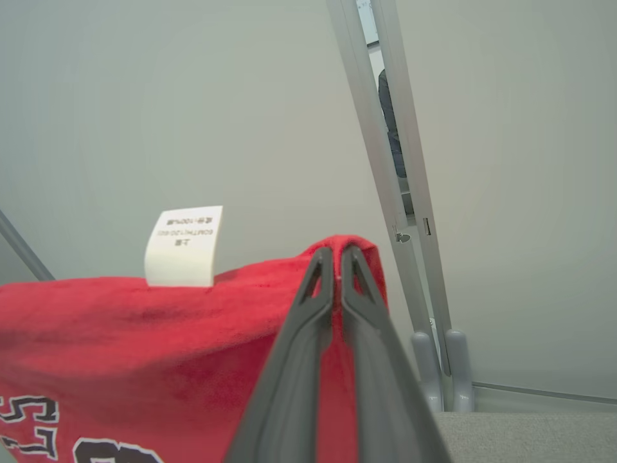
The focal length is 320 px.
the spot at pixel column 406, row 145 vs the spot at pixel column 135, row 231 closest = spot at pixel column 406, row 145
the spot at pixel column 546, row 193 vs the spot at pixel column 187, row 180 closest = spot at pixel column 546, row 193
the spot at pixel column 522, row 331 vs the spot at pixel column 453, row 380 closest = spot at pixel column 522, row 331
the spot at pixel column 616, row 355 depth (centimeters) = 54.4
estimated 3D distance, the spot at pixel column 546, row 193 to the spot at pixel column 522, row 331 (centimeters) = 27.9
